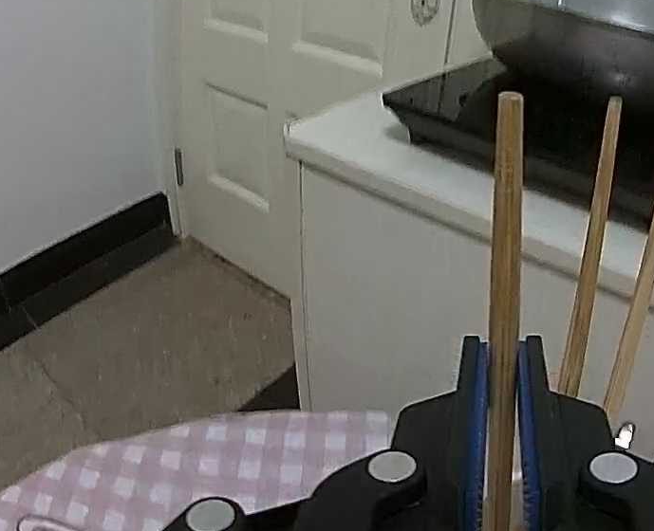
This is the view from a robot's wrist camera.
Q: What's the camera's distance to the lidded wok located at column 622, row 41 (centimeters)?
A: 38.1 cm or so.
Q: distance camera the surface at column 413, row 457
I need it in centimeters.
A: Somewhere near 8.3 cm.
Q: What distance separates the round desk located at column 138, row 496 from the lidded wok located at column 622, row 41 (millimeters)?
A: Around 453 mm.
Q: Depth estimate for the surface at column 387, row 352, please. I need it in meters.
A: Somewhere near 0.555 m.
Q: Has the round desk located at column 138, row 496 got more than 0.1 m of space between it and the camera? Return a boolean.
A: True
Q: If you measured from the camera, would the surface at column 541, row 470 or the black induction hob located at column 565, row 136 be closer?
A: Closer: the surface at column 541, row 470
